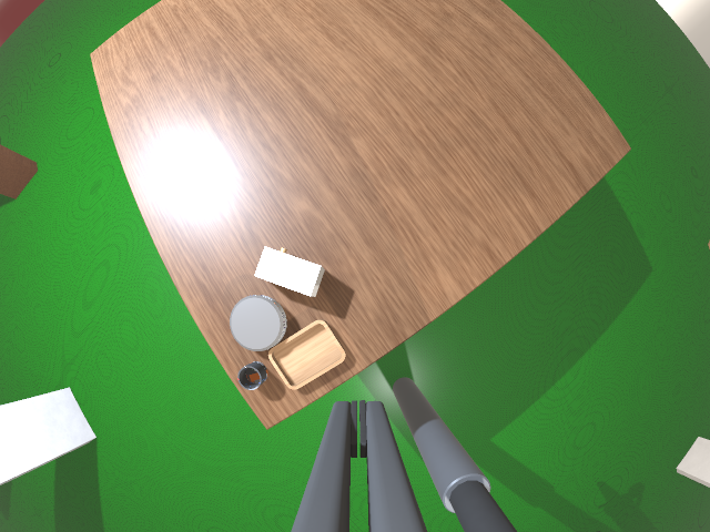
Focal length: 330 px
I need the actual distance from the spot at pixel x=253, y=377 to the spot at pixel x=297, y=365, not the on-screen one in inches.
3 inches
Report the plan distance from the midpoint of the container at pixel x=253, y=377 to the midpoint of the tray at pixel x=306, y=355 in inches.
4 inches
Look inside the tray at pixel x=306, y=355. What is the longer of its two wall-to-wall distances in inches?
4 inches
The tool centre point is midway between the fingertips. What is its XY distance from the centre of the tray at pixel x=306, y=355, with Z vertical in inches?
3 inches
